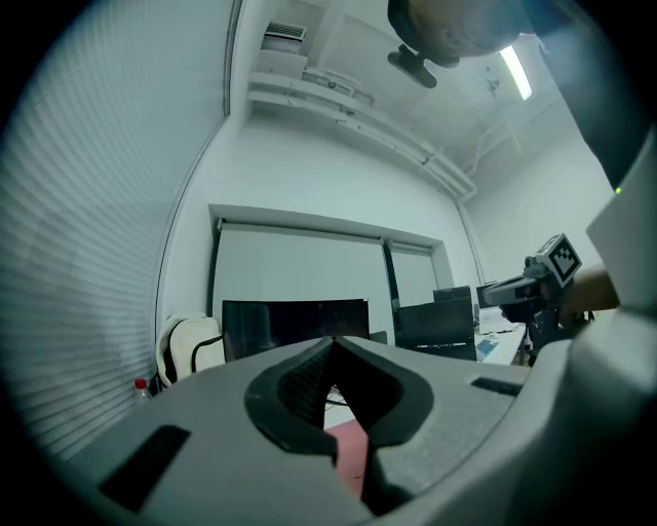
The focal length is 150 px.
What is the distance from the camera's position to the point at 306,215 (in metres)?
1.002

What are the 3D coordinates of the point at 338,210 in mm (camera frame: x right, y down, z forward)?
(59, -377, 1103)

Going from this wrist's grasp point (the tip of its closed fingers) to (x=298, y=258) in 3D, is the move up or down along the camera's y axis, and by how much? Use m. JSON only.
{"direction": "up", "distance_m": 0.075}

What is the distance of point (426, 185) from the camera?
76.59 inches

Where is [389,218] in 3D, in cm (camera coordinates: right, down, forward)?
(52.8, -38.6, 130.7)

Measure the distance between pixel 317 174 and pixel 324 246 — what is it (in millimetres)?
593

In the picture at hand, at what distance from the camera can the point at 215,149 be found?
661 millimetres

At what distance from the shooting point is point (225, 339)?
477 mm

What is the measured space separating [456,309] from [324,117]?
89.39 inches

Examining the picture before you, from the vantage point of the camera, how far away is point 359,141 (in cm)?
162.3

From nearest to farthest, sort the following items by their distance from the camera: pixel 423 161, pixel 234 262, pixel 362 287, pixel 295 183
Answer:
pixel 234 262
pixel 295 183
pixel 362 287
pixel 423 161

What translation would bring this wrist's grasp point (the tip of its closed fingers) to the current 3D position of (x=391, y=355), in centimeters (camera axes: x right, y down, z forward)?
(2.5, -0.3, -3.7)

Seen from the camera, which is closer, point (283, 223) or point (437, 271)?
point (283, 223)

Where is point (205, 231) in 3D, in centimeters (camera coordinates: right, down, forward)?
(-73.2, -17.6, 76.4)

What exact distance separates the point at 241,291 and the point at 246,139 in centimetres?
123.1

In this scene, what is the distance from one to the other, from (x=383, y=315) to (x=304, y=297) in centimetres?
65.0

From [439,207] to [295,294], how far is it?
2.262 metres

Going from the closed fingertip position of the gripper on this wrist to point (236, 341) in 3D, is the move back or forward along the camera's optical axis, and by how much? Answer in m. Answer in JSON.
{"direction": "forward", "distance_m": 0.380}

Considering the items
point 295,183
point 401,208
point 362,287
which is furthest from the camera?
point 401,208

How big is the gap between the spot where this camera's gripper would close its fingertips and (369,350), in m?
0.031

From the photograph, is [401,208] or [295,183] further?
[401,208]

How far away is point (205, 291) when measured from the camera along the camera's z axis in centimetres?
79.7

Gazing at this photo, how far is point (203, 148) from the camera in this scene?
554 mm

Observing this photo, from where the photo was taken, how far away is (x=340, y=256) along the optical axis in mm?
1167

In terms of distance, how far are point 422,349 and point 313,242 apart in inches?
37.51

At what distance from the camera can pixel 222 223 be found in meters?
0.900

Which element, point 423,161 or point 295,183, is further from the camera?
point 423,161
